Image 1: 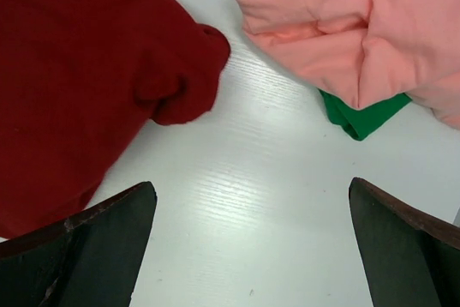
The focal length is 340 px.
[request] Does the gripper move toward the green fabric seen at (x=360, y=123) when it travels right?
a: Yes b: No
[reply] a
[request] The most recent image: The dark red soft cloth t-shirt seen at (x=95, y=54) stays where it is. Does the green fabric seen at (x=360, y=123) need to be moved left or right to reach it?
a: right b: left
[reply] b
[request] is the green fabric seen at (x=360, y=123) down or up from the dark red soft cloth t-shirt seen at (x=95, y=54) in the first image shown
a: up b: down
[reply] b
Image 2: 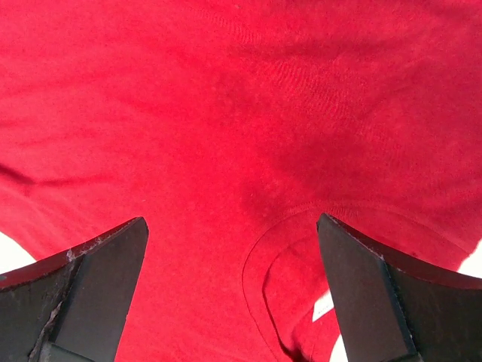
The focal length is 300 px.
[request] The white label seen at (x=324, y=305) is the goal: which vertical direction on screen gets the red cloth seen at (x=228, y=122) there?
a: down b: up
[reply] a
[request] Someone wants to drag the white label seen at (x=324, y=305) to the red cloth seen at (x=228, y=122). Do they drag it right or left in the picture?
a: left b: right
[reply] a
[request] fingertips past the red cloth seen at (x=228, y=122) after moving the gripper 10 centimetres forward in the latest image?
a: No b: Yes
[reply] b
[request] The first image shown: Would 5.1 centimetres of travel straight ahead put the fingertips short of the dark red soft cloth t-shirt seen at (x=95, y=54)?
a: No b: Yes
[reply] b
